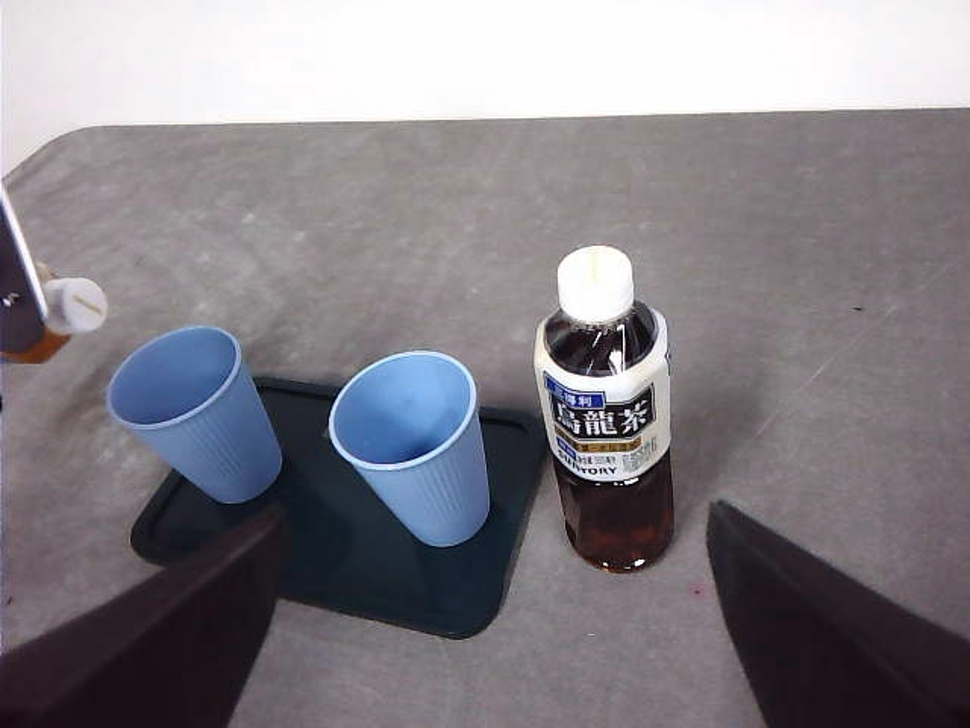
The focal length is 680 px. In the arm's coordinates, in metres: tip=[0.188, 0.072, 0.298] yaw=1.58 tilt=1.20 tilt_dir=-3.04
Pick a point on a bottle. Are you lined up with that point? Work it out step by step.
Bottle: pixel (600, 348)
Spot straight below the gripper: below the picture
Gap right in the picture: about 0.022 m
Gap up in the picture: about 0.141 m
Picture right, in the arm's axes = (cos(yaw), sin(yaw)) = (cos(1.58), sin(1.58)) = (-0.009, 1.000)
Picture up, in the arm's axes = (-sin(yaw), cos(yaw)) = (-1.000, -0.009)
Move = gap right * picture right + gap up * picture up = 0.022 * (-0.009, 1.000) + 0.141 * (-1.000, -0.009) = (-0.141, 0.021) m
Target = tip + move = (0.188, 0.072) + (-0.141, 0.021) = (0.047, 0.093) m
Distance to move = sqrt((-0.141)^2 + 0.021^2) = 0.143 m
Lined up (within 0.02 m)? 0.143 >= 0.02, so no
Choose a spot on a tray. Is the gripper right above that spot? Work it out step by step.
Tray: pixel (355, 561)
Spot straight below the gripper: below the picture
Gap right in the picture: about -0.150 m
Gap up in the picture: about 0.157 m
Picture right, in the arm's axes = (cos(yaw), sin(yaw)) = (cos(1.58), sin(1.58)) = (-0.009, 1.000)
Picture up, in the arm's axes = (-sin(yaw), cos(yaw)) = (-1.000, -0.009)
Move = gap right * picture right + gap up * picture up = -0.150 * (-0.009, 1.000) + 0.157 * (-1.000, -0.009) = (-0.156, -0.151) m
Target = tip + move = (0.188, 0.072) + (-0.156, -0.151) = (0.032, -0.079) m
Distance to move = sqrt((-0.156)^2 + (-0.151)^2) = 0.217 m
Lined up (within 0.02 m)? 0.217 >= 0.02, so no
